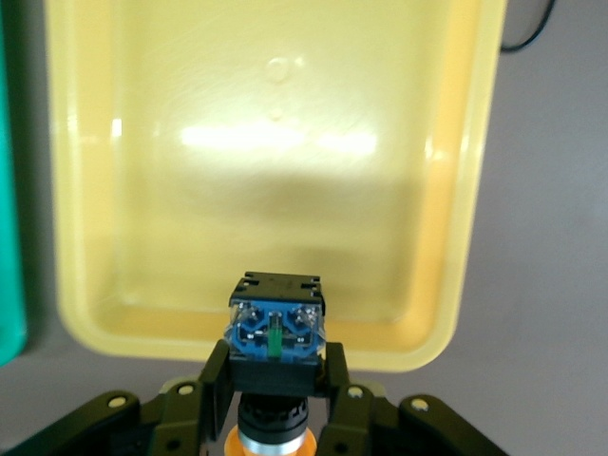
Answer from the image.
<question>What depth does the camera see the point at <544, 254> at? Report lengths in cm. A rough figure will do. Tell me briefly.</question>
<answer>About 27 cm.</answer>
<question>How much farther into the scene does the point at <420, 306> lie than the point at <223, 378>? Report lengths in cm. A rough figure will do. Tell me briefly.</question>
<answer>Around 14 cm deeper.</answer>
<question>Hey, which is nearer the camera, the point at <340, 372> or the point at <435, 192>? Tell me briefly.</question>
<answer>Looks like the point at <340, 372>.</answer>
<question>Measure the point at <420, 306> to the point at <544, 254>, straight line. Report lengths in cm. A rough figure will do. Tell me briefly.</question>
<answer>That's roughly 10 cm.</answer>
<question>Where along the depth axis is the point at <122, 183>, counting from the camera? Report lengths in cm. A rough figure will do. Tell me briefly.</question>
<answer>25 cm from the camera.</answer>
